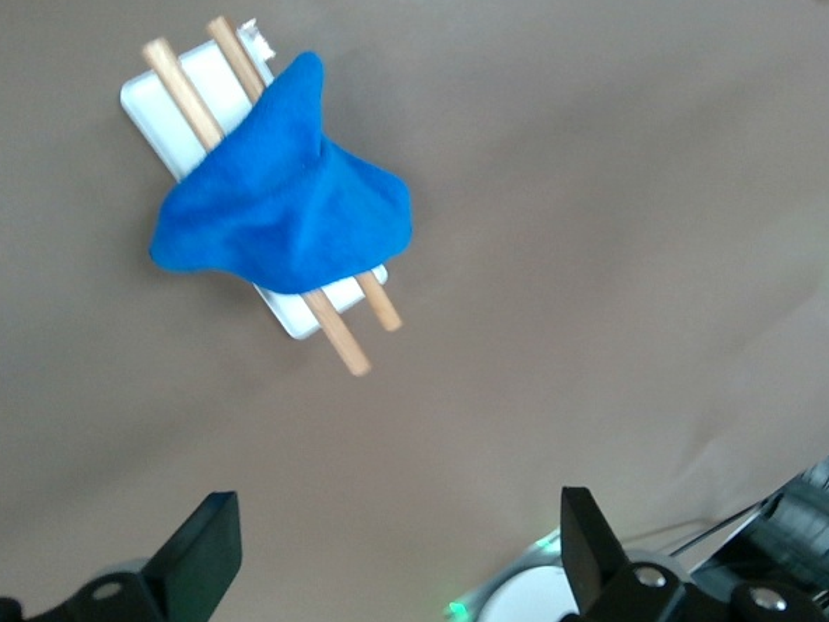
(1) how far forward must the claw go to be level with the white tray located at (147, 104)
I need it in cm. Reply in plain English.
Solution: The white tray: 25.8 cm.
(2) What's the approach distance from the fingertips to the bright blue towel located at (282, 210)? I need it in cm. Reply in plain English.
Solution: Approximately 17.4 cm.
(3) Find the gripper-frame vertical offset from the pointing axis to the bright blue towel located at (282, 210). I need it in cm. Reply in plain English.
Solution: Shift 9.7 cm up.
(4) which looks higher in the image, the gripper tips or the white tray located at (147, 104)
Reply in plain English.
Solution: In the image, the white tray located at (147, 104) appears higher than the gripper tips.
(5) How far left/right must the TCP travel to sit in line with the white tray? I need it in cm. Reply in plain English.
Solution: That's 20.8 cm to the left.
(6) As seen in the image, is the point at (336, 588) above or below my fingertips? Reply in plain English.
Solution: In the image, the point at (336, 588) is below the fingertips.
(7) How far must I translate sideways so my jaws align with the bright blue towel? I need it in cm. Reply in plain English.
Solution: I'd say 8.4 cm to the left.
